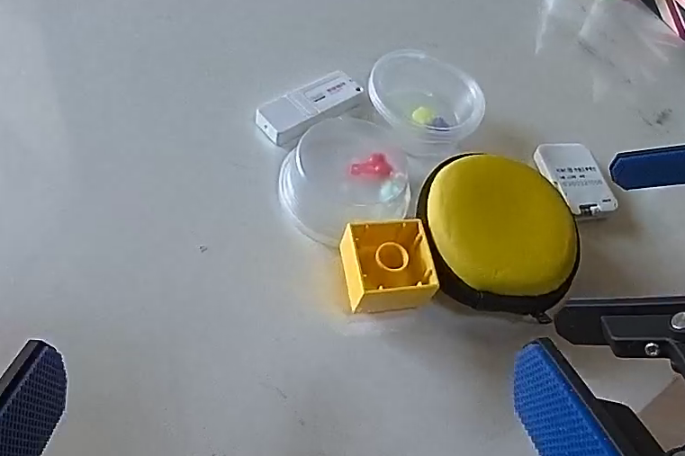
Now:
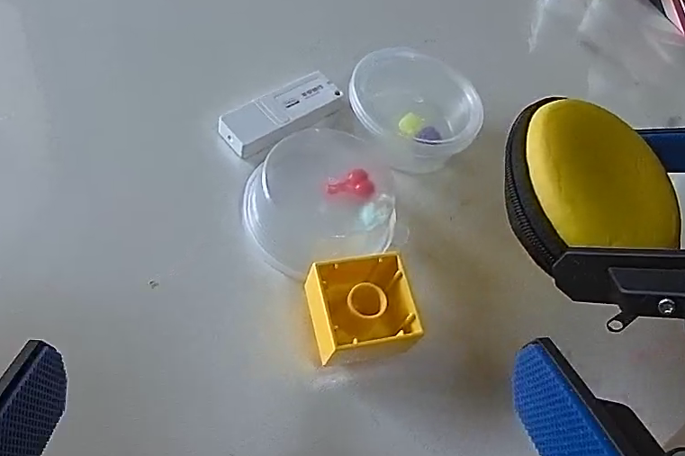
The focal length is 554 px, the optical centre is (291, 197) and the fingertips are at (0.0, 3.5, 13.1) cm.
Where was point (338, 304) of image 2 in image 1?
[368, 258]
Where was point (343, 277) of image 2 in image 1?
[372, 237]
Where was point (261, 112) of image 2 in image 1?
[292, 105]
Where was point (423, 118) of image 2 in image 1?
[433, 110]
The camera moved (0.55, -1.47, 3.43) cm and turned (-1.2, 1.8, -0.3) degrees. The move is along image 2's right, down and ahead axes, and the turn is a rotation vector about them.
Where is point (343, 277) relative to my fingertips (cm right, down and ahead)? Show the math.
Same point in image 1: (372, 237)
Lens distortion: small
Corrected for the turn = (372, 237) rotated by (1.2, -1.8, 0.3) degrees = (354, 226)
Shift in y = 226 - 277 = -51 px
Pixels from centre = 226 - 197 = 29 px
Depth = (focal length · move down - pixels from centre · move ahead) / shift = (554 · (-1.47) - 29 · 3.43) / (-51) = (-814.38 - 99.47) / (-51) = -913.85 / (-51) = 17.9 cm
Right of the camera = (x - centre x) · depth / focal length = (343 - 291) · 17.9 / 554 = 1.7 cm
Down from the camera = (y - centre y) · depth / focal length = (277 - 197) · 17.9 / 554 = 2.6 cm
Offset = (right, down, depth) - fingertips = (1.7, 2.6, 17.9) - (0.0, 3.5, 13.1) = (1.7, -0.9, 4.8) cm
Between the fingers? no
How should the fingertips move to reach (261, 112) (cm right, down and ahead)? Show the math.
Same point in image 1: (292, 105)
Lens distortion: small
Corrected for the turn = (292, 105) rotated by (1.2, -1.8, 0.3) degrees = (275, 93)
Shift in y = 93 - 112 = -19 px
Pixels from centre = 93 - 197 = -104 px
Depth = (focal length · move down - pixels from centre · move ahead) / shift = (554 · (-1.47) - (-104) · 3.43) / (-19) = (-814.38 - (-356.72)) / (-19) = -457.66 / (-19) = 24.1 cm
Right of the camera = (x - centre x) · depth / focal length = (261 - 291) · 24.1 / 554 = -1.3 cm
Down from the camera = (y - centre y) · depth / focal length = (112 - 197) · 24.1 / 554 = -3.7 cm
Offset = (right, down, depth) - fingertips = (-1.3, -3.7, 24.1) - (0.0, 3.5, 13.1) = (-1.3, -7.2, 11.0) cm
Between the fingers? no
